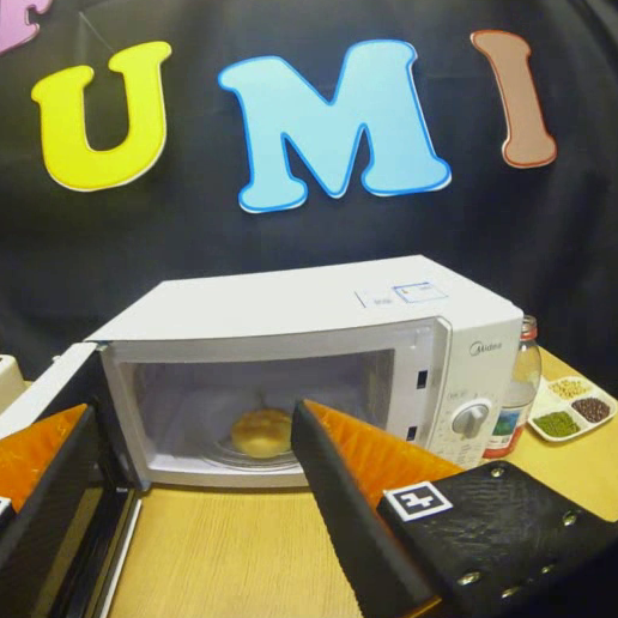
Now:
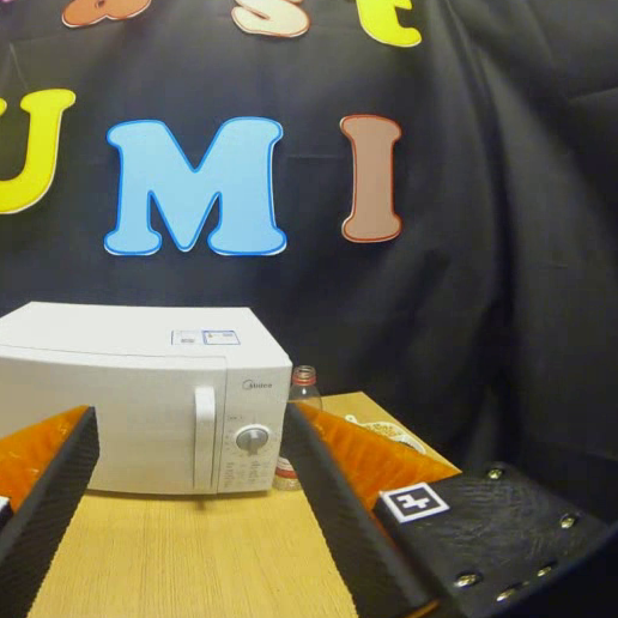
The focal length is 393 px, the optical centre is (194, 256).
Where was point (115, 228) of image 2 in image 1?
[250, 181]
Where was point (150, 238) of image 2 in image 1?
[294, 188]
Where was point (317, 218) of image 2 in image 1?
[474, 144]
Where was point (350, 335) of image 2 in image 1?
[522, 279]
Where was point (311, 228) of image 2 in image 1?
[471, 155]
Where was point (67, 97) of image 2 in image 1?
[161, 49]
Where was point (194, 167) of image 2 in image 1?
[328, 99]
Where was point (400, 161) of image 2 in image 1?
[538, 76]
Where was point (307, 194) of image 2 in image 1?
[458, 117]
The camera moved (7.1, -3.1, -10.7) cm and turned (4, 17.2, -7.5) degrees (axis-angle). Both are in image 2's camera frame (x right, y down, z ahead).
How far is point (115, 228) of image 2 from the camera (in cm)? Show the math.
In image 1: (250, 181)
Lens distortion: too large to triangulate
Depth ≈ 73.7 cm
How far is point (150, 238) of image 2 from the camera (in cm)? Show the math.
In image 1: (294, 188)
Lens distortion: too large to triangulate
Depth ≈ 73.3 cm
